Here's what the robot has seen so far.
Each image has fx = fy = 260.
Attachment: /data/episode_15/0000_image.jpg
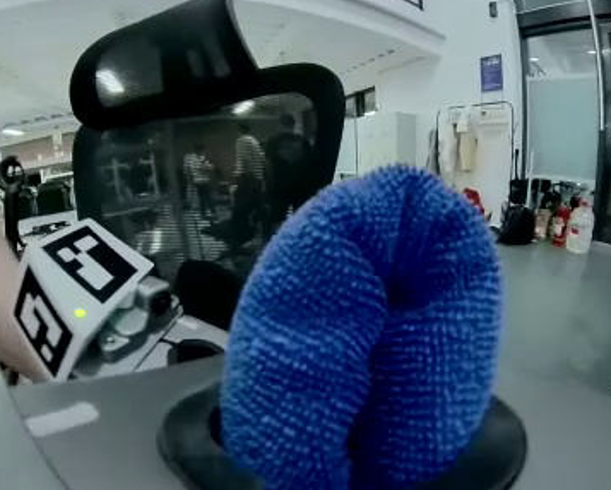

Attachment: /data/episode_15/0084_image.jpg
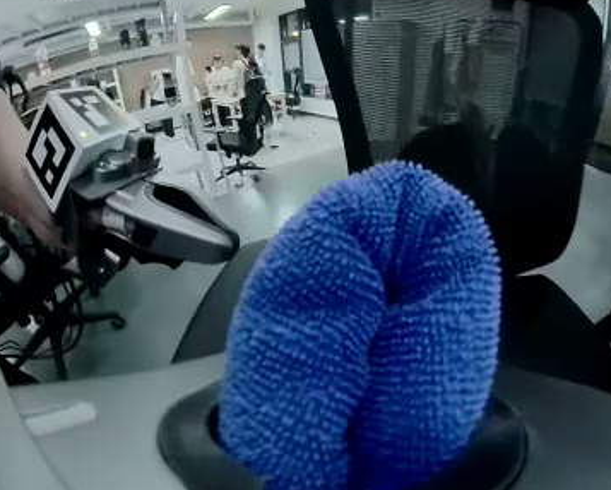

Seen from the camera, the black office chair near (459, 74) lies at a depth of 0.28 m.
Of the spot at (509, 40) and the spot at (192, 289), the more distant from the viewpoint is the spot at (192, 289).
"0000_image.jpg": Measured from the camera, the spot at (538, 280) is 1.51 m away.
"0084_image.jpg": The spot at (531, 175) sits 0.32 m from the camera.
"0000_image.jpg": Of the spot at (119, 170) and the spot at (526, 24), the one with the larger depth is the spot at (526, 24).
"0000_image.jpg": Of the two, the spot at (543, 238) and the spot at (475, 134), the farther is the spot at (475, 134).
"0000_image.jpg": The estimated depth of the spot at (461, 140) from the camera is 2.47 m.
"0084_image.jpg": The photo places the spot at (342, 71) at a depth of 0.31 m.
